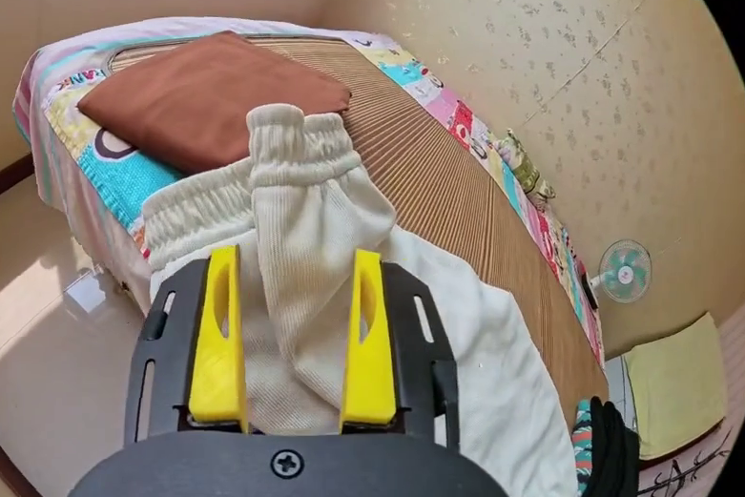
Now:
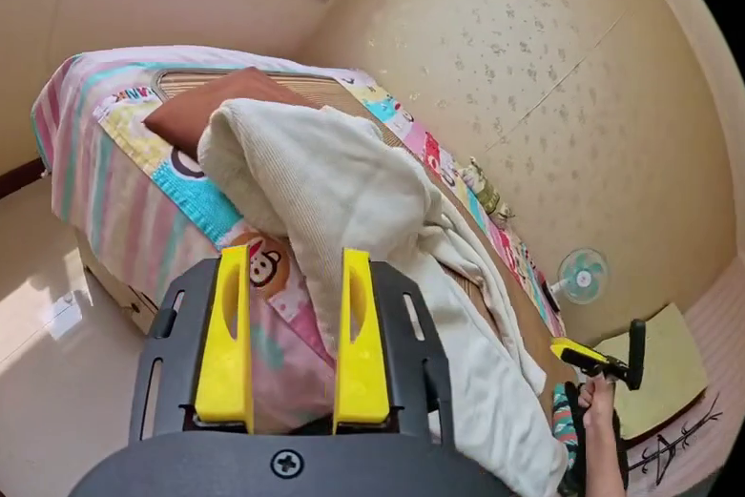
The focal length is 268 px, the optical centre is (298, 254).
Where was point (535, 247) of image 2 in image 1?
[577, 233]
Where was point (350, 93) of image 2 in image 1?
[363, 55]
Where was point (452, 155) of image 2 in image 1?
[487, 125]
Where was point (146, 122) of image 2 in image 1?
[78, 106]
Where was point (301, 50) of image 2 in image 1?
[319, 14]
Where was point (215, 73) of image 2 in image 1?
[175, 43]
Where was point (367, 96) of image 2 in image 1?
[386, 59]
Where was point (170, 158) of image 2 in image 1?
[94, 141]
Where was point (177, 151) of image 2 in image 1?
[104, 132]
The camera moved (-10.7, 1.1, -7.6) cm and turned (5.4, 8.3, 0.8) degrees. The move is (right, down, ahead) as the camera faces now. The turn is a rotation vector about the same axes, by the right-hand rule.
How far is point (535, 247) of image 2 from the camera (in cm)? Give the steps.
Match in image 1: (577, 233)
Lens distortion: too large to triangulate
Depth ≈ 139.0 cm
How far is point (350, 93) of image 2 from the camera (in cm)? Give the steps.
Match in image 1: (363, 55)
Lens distortion: too large to triangulate
Depth ≈ 91.8 cm
